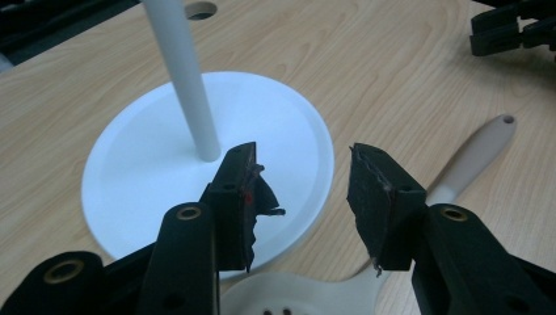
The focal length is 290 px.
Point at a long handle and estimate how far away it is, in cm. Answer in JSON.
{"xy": [487, 141], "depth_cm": 24.0}
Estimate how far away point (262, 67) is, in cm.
32.2
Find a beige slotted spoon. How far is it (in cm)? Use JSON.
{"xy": [273, 293], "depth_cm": 18.3}
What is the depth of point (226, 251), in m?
0.079
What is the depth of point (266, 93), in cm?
28.2
